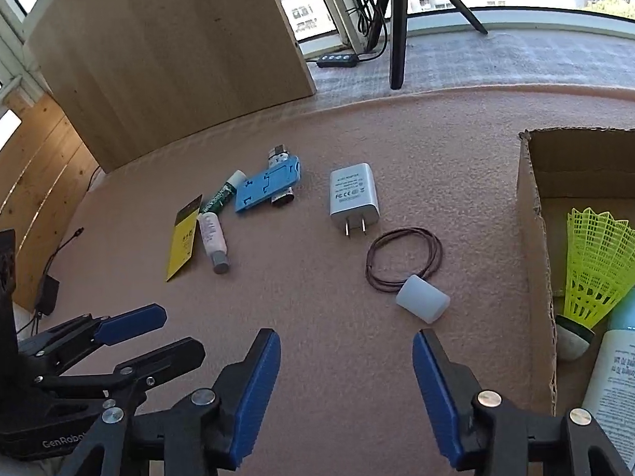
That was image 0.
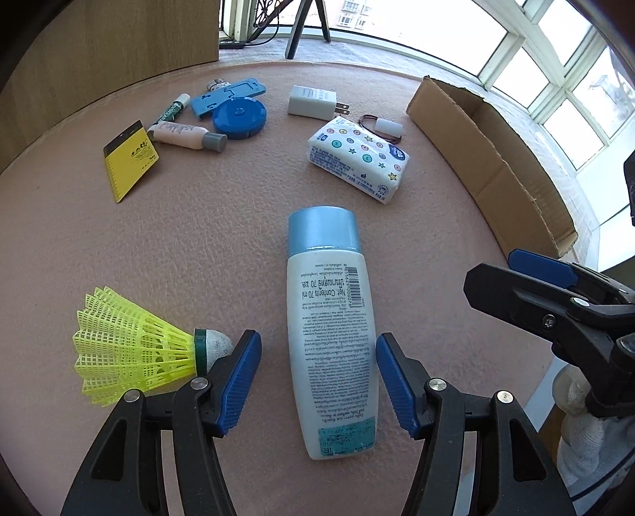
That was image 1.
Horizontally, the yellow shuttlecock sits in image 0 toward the right.
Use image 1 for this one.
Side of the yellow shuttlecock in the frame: left.
